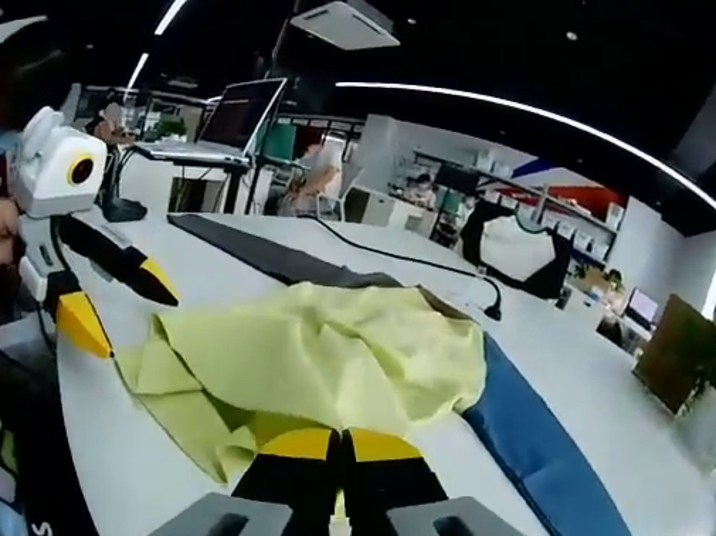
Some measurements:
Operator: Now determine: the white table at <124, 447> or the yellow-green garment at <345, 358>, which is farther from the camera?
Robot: The yellow-green garment is further.
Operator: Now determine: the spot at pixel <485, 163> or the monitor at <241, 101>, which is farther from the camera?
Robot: The spot at pixel <485, 163> is further.
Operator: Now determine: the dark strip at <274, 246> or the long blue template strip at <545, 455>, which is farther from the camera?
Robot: The dark strip is further.
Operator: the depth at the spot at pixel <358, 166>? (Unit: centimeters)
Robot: 264.5 cm.
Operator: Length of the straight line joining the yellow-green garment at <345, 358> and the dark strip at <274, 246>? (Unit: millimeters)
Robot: They're about 327 mm apart.
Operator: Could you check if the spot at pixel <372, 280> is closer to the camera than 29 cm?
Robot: No
